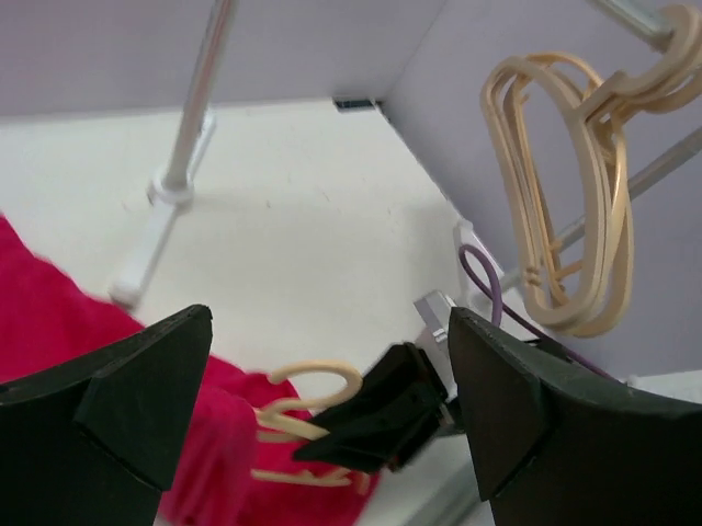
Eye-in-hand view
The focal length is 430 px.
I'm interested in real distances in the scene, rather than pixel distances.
The distance separating point (x=67, y=260) and point (x=513, y=500) is roughly 22.4 in.
The distance between the lens and point (x=307, y=436) is 13.6 in.
Of point (x=468, y=123) and point (x=700, y=391), the camera is closer to point (x=700, y=391).
Along the camera's viewing axis, point (x=67, y=260) is 20.4 in out.
